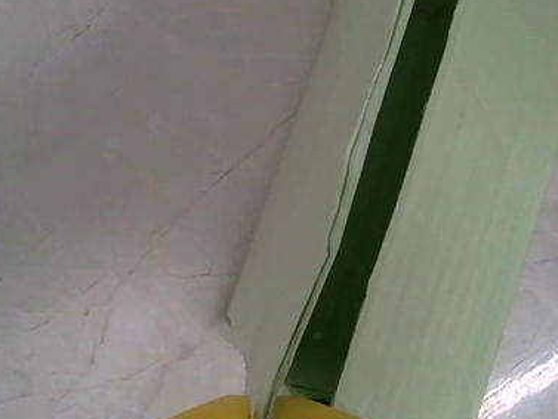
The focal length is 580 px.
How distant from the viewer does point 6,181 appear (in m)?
0.221

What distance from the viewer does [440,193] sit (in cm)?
11.9

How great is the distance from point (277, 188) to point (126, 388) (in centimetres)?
9.6

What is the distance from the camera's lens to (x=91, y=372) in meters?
0.220

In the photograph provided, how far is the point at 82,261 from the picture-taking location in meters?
0.222

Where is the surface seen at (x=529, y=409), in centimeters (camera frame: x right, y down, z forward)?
(9.8, 7.9, 23.2)

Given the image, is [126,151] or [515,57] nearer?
[515,57]

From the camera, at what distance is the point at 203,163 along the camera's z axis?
227 millimetres

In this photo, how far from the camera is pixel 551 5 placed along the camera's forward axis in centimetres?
12.8

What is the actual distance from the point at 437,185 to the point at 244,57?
0.133 meters

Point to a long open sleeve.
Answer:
(487,145)

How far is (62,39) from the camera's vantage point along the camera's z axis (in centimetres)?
22.6

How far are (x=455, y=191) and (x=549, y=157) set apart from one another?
0.025 metres

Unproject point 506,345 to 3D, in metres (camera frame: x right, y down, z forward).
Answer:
(0.090, 0.054, 0.233)

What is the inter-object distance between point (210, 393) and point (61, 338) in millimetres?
61

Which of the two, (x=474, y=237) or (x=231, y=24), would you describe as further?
(x=231, y=24)

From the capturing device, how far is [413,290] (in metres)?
0.118
